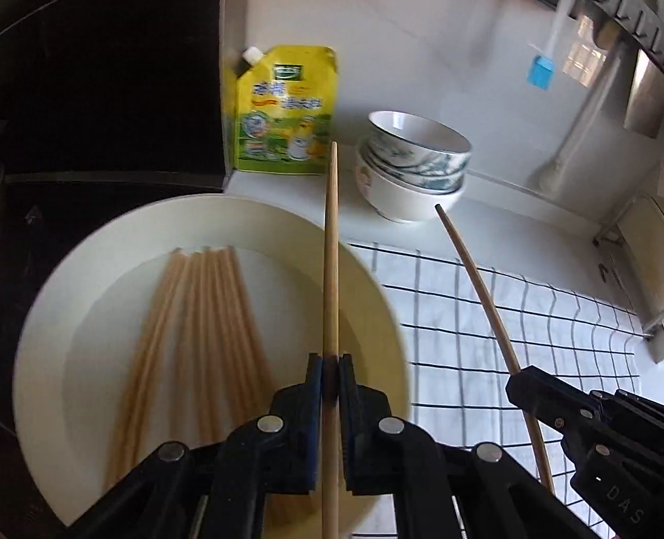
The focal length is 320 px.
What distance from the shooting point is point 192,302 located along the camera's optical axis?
0.821 feet

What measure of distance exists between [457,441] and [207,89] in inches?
16.91

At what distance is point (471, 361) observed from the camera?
285 mm

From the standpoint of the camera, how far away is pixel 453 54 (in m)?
0.303

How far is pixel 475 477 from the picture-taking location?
0.060 meters

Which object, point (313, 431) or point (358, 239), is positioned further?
point (358, 239)

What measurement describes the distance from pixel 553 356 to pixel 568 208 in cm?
29.7

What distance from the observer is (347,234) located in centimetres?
36.6

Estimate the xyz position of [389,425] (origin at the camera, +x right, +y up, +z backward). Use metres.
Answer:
(0.015, -0.041, -0.076)

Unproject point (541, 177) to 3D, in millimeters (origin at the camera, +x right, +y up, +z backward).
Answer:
(331, 149, -409)

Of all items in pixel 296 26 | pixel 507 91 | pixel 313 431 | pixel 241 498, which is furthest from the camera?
pixel 507 91

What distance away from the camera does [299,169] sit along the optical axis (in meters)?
0.413

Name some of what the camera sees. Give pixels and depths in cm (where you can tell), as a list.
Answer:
- yellow pouch (286, 113): 36.6 cm
- cream plate (87, 289): 22.1 cm
- blue brush (540, 69): 24.1 cm
- hook rail (641, 35)

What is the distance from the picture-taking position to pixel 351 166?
17.03 inches

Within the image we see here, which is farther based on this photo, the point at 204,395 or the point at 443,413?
the point at 443,413

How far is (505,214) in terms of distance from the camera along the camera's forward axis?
45.2 cm

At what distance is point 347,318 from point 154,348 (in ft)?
0.534

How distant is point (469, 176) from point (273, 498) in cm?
46.2
